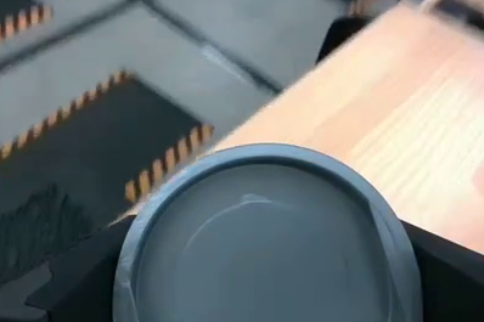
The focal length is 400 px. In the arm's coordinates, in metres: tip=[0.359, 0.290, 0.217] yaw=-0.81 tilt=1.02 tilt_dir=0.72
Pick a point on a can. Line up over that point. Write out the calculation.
Can: at (271, 263)
Going straight down, the gripper lands at: (255, 231)
Error right in the picture ≈ 0.001 m
Error up in the picture ≈ -0.016 m
Picture right, in the arm's axes = (cos(yaw), sin(yaw)) = (cos(-0.81), sin(-0.81)) = (0.689, -0.724)
Picture up, in the arm's axes = (-sin(yaw), cos(yaw)) = (0.724, 0.689)
Move = error right * picture right + error up * picture up = 0.001 * (0.689, -0.724) + (-0.016) * (0.724, 0.689) = (-0.011, -0.012) m
New position = tip + move = (0.359, 0.290) + (-0.011, -0.012) = (0.348, 0.278) m
Distance to move = sqrt((-0.011)^2 + (-0.012)^2) = 0.016 m
Lined up before moving (within 0.02 m)? 0.016 < 0.02, so yes
